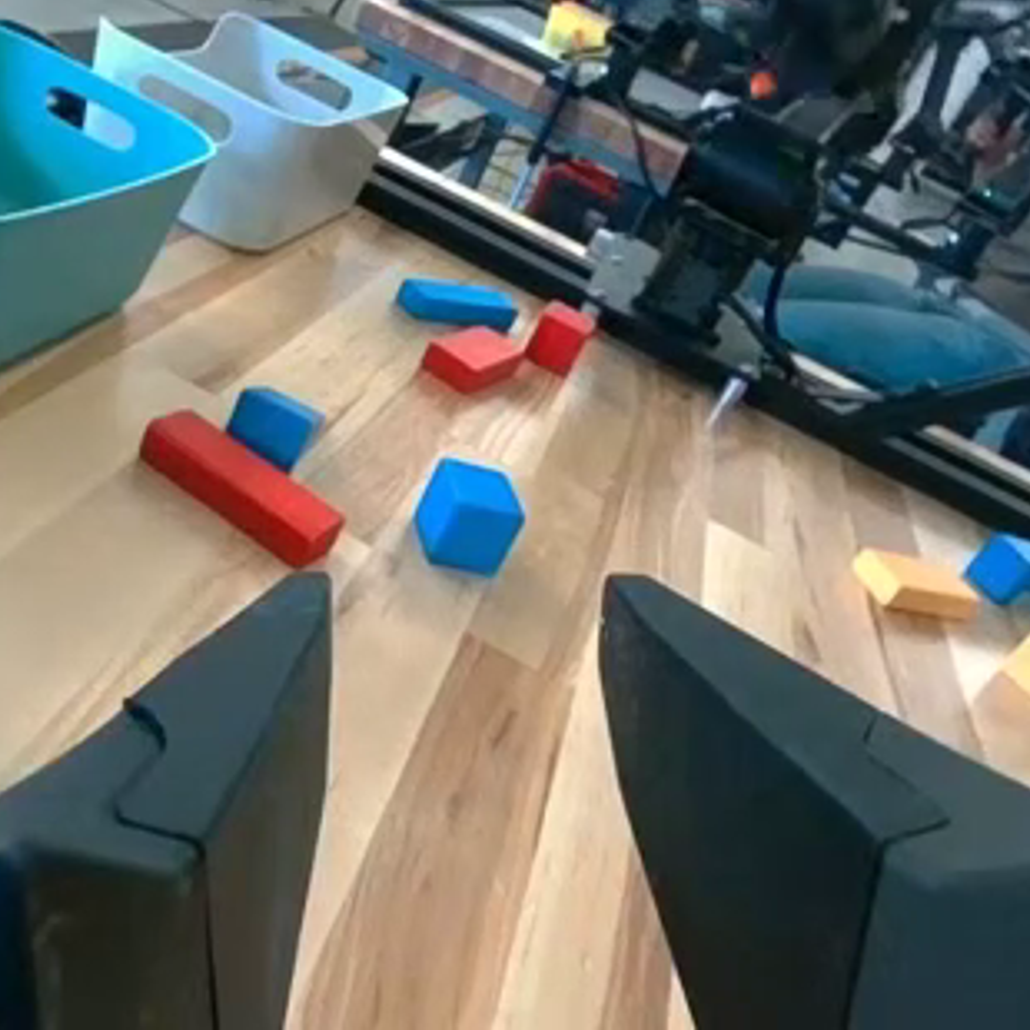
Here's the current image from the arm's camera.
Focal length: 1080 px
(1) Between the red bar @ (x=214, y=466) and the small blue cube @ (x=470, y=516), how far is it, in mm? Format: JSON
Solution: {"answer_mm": 95}
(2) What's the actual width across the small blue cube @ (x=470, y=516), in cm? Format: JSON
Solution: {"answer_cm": 4.1}
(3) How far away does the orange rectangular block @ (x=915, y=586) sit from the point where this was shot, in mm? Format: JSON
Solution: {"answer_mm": 534}
